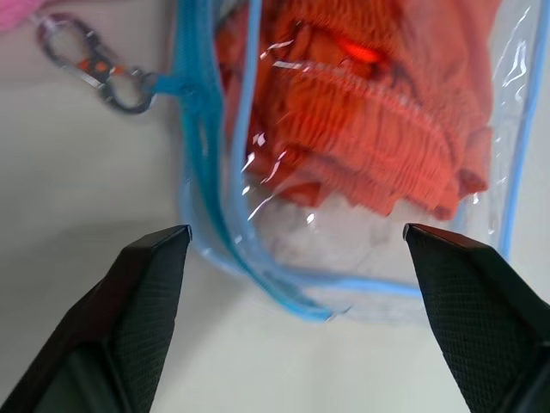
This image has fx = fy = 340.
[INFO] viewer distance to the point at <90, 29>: 4 inches.
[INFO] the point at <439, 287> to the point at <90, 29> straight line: 5 inches.
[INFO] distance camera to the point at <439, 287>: 3 inches.
